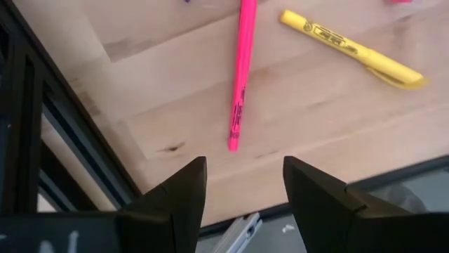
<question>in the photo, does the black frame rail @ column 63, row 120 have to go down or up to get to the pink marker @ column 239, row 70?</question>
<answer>Up.</answer>
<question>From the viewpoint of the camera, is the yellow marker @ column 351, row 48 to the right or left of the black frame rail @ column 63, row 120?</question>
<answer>Right.</answer>
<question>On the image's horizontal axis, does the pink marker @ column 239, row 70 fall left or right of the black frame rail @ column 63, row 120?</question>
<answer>Right.</answer>
